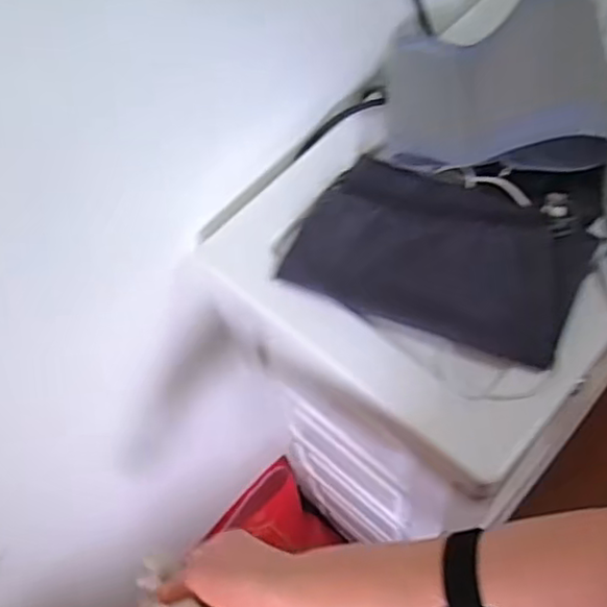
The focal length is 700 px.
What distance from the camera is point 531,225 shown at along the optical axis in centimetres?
52.7

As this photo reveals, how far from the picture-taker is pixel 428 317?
0.519m

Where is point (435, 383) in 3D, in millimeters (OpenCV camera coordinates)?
(96, 58, 504)

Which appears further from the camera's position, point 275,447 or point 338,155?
point 275,447

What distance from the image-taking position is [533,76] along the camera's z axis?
0.572m

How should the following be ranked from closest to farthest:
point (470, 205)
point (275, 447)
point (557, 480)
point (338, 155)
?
point (470, 205) < point (338, 155) < point (275, 447) < point (557, 480)

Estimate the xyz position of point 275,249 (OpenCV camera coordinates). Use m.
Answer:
(-0.021, -0.042, 0.568)

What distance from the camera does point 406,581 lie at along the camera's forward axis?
15.46 inches

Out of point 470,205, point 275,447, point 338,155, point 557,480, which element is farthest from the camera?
point 557,480

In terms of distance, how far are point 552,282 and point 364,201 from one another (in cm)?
15.9

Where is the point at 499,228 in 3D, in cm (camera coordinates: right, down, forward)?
(15.1, -5.8, 53.3)

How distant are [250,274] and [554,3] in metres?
0.325

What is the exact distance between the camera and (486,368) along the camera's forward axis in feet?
1.634

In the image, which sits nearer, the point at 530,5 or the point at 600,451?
the point at 530,5

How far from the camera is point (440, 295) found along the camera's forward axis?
0.523 metres

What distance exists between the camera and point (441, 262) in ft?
1.745

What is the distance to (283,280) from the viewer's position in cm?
54.3

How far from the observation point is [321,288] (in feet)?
1.758

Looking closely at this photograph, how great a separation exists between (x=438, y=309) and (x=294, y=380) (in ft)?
0.639

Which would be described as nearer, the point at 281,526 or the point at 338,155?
the point at 338,155

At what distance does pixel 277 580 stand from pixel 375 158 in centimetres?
34.7

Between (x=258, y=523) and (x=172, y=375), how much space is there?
41.1 cm
